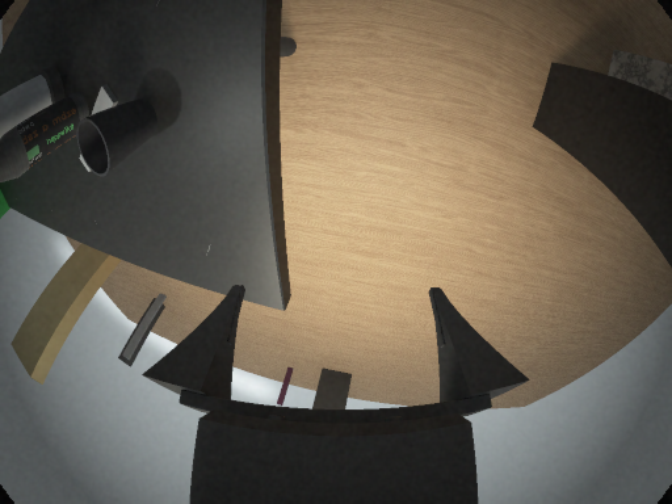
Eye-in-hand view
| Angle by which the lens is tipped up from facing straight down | 45 degrees |
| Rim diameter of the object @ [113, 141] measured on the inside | 0.048 metres |
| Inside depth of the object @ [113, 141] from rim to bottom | 0.058 metres |
